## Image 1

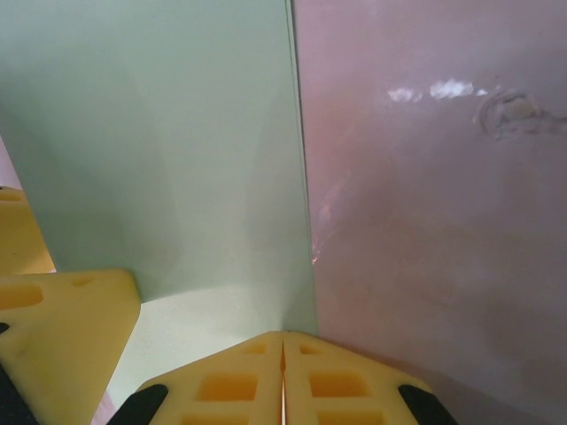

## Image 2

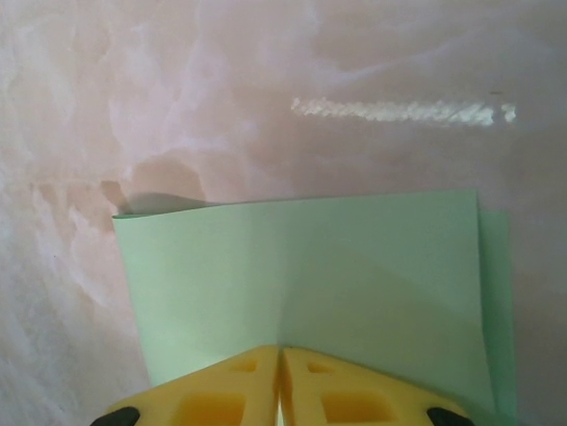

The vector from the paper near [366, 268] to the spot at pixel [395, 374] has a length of 2 cm.
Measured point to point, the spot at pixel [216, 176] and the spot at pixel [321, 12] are 4 cm apart.
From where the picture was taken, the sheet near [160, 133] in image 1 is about 8 cm away.
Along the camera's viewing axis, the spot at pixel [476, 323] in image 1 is 6 cm out.
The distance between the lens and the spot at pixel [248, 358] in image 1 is 7 cm.
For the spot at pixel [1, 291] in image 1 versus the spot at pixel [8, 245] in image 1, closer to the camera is the spot at pixel [1, 291] in image 1.
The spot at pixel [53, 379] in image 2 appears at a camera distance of 17 cm.
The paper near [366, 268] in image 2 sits 7 cm from the camera.
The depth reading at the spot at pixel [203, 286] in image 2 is 10 cm.
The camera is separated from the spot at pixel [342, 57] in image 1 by 6 cm.
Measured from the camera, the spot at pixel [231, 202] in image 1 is 8 cm away.
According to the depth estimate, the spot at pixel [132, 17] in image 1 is 7 cm from the camera.
